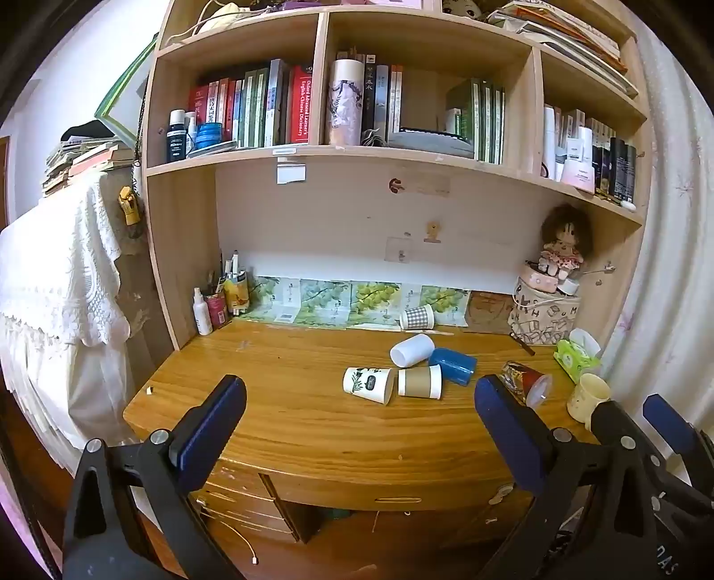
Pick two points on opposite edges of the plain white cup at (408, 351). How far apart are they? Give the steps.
Physical size ≈ 10.2 cm
Endpoints: (392, 360), (432, 341)
Size in pixels = √((432 − 392)² + (360 − 341)²) = 44 px
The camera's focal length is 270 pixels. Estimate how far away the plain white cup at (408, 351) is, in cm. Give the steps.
Depth = focal length × physical size / size in pixels = 270 × 10.2 / 44 = 62.6 cm
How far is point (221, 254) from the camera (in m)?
0.78
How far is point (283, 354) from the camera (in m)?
0.63
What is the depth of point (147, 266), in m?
0.50
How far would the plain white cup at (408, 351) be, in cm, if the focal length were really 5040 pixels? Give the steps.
Depth = focal length × physical size / size in pixels = 5040 × 10.2 / 44 = 1168.4 cm
